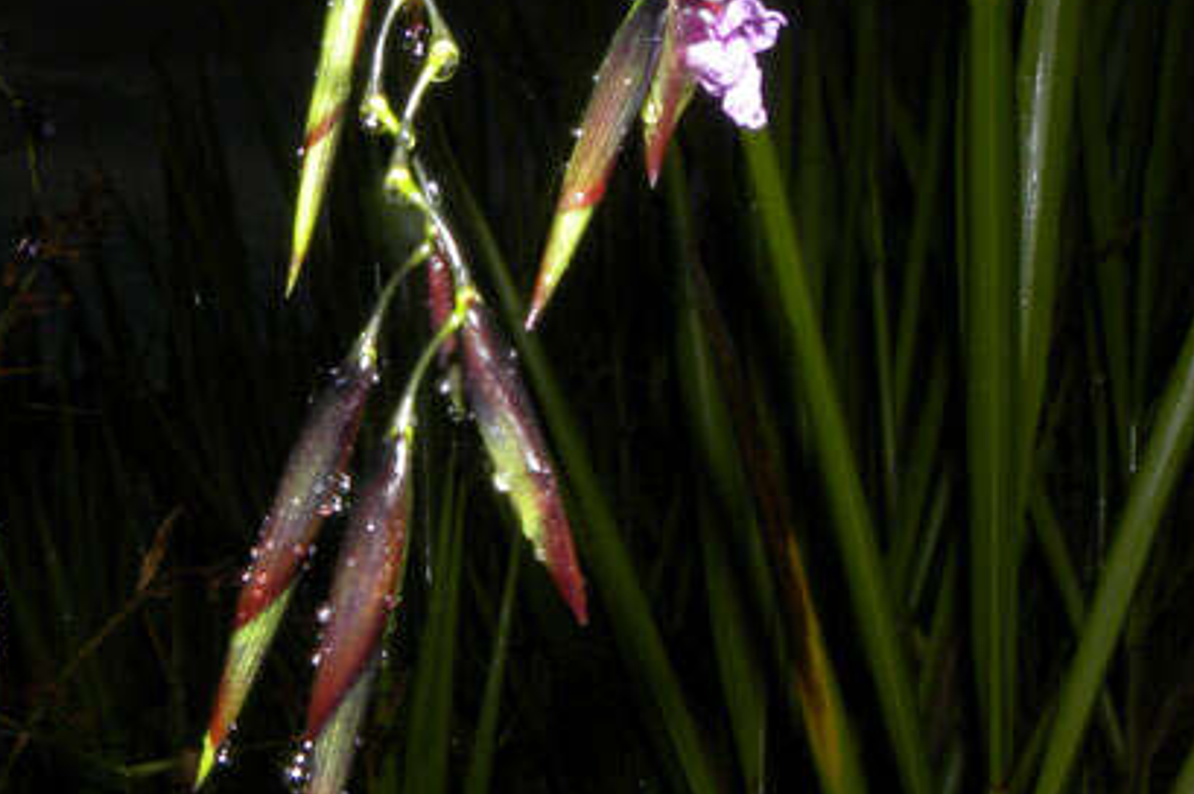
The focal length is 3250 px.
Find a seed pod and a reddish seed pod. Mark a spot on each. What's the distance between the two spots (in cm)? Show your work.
Seed pod: pixel (351, 655), depth ≈ 14.7 cm
Reddish seed pod: pixel (287, 538), depth ≈ 15.3 cm
Gap across the image ≈ 0.6 cm
Depth gap = 15.3 - 14.7 = 0.6 cm
Distance = sqrt(gap across the image^2 + depth gap^2) = sqrt(0.6^2 + 0.6^2) = 0.8 cm
